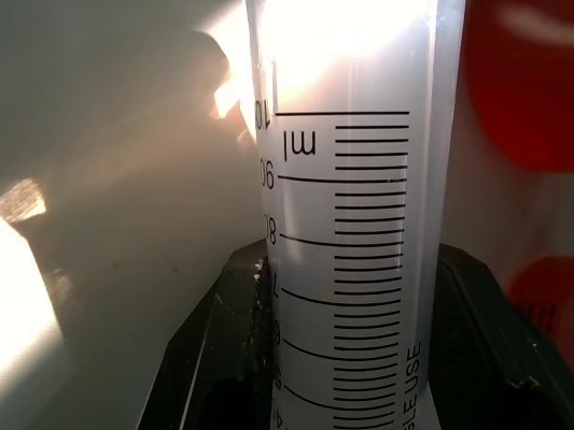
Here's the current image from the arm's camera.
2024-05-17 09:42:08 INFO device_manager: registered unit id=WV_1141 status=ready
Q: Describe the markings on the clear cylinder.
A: It has black graduation lines with numbers and the letters "ml" printed on it.
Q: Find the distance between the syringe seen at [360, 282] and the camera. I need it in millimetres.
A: 70
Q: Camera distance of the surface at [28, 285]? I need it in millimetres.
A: 82
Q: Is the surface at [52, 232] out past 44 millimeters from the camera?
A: Yes
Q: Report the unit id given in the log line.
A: The unit id is WV_1141.
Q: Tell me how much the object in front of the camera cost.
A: I can't tell its price from the photo.
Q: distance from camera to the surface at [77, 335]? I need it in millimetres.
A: 85
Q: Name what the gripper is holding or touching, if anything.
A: a clear plastic syringe barrel
